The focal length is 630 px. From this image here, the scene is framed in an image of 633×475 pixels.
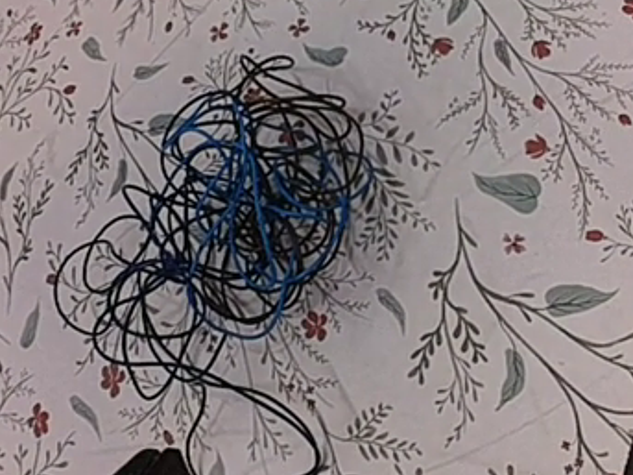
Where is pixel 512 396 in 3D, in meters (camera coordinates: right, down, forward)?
(0.085, 0.072, 0.264)

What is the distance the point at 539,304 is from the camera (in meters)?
0.270

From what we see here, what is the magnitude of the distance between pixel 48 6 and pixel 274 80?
0.232 m

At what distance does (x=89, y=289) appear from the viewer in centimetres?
35.5

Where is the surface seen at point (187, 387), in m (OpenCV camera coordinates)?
(-0.068, 0.078, 0.319)

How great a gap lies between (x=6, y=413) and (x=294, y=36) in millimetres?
292

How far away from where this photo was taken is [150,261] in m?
0.339

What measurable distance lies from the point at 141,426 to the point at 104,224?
0.394 feet

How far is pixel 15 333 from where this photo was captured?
0.368 m

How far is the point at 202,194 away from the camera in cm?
33.4

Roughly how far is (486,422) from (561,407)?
3.4 cm

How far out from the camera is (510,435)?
26.0cm

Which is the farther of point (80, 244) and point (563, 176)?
point (80, 244)

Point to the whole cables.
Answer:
(235, 209)

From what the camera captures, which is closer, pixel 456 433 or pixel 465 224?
pixel 456 433

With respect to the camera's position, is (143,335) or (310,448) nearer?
(310,448)

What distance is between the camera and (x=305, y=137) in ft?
1.089

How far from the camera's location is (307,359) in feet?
0.987
